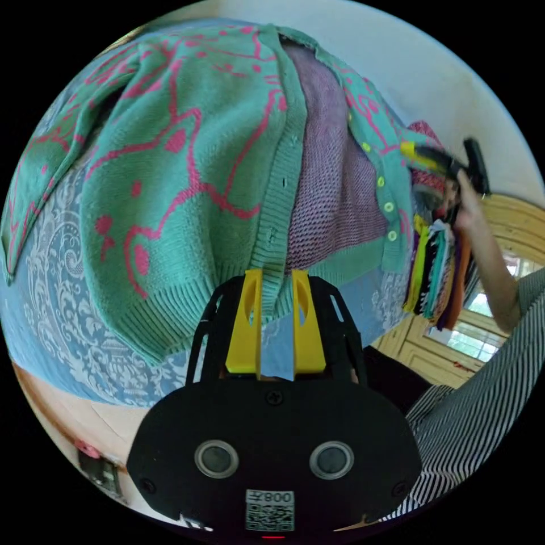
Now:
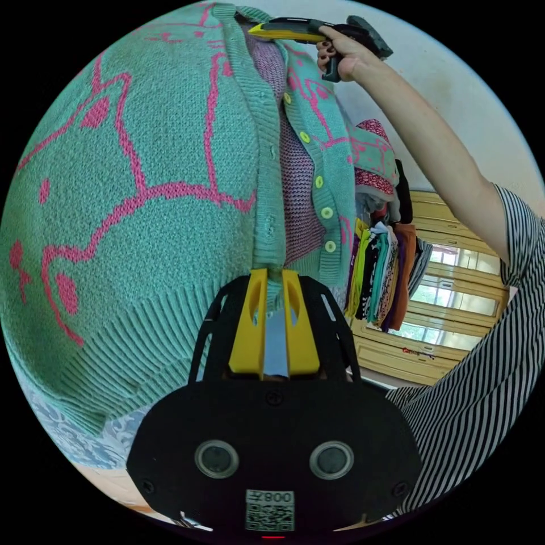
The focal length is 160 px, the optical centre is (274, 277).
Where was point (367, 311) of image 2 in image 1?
[424, 306]
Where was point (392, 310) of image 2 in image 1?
[447, 309]
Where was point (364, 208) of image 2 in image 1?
[424, 206]
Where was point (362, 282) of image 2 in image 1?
[421, 278]
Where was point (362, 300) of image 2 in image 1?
[421, 295]
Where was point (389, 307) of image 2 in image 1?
[445, 305]
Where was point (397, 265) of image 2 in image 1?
[453, 263]
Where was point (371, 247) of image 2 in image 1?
[430, 243]
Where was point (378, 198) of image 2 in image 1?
[434, 196]
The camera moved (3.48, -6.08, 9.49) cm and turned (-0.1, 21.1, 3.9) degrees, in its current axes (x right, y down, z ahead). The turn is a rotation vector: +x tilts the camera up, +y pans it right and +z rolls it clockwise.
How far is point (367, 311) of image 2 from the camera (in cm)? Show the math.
Match in image 1: (424, 306)
Lens distortion: too large to triangulate
Depth ≈ 65.3 cm
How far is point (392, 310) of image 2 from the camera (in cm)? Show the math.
Match in image 1: (447, 309)
Lens distortion: too large to triangulate
Depth ≈ 62.2 cm
